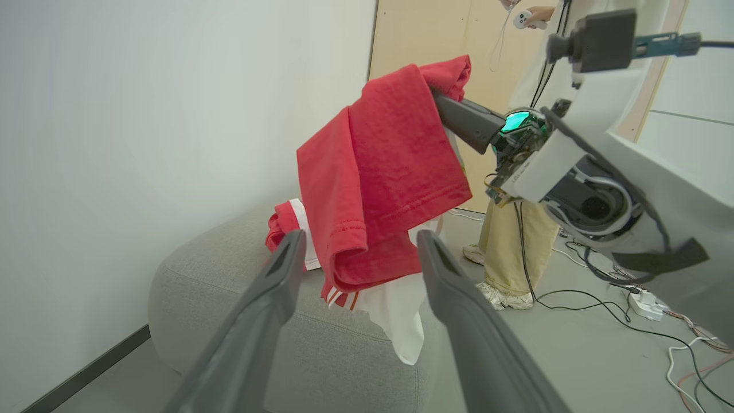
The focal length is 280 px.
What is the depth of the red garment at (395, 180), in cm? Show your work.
True span ≈ 15.5 cm
Endpoints: (375, 79), (414, 272)
Apparent span = √((414 - 375)² + (272 - 79)²) = 197 px
Depth = focal length × true span / apparent span = 280 × 15.5 / 197 = 22.0 cm
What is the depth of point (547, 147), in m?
0.16
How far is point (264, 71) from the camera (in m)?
0.96
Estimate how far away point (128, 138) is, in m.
0.61
